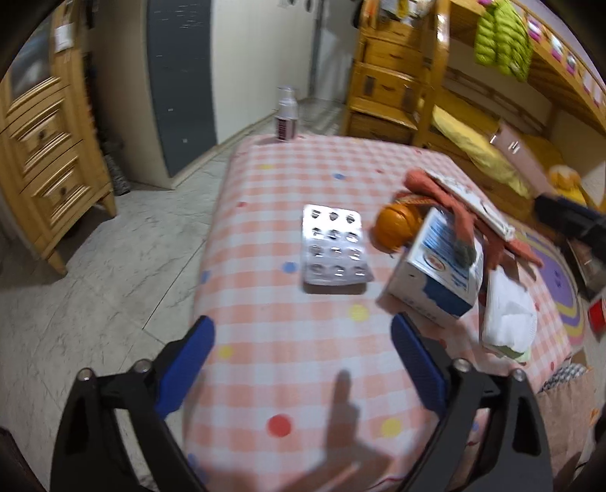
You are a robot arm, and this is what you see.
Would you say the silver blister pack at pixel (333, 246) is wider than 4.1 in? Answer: no
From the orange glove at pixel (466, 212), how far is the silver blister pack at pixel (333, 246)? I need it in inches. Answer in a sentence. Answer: The orange glove at pixel (466, 212) and the silver blister pack at pixel (333, 246) are 5.5 in apart.
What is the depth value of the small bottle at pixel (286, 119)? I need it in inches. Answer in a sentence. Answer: The small bottle at pixel (286, 119) is at a depth of 12.9 in.
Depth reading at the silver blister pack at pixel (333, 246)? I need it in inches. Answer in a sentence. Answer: The picture puts the silver blister pack at pixel (333, 246) at a depth of 8.3 in.
